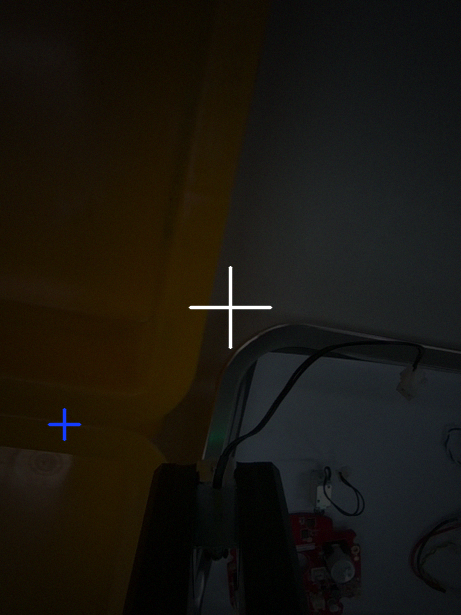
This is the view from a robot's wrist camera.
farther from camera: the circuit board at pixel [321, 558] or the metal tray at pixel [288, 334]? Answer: circuit board
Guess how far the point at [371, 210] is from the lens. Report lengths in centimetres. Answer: 20.1
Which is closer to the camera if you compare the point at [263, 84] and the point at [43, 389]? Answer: point at [43, 389]
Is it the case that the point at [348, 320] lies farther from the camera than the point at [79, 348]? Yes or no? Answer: yes
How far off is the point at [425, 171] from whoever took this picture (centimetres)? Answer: 19.8
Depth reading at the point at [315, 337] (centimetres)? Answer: 18.4
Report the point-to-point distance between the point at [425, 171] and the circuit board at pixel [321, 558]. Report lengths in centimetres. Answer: 25.1
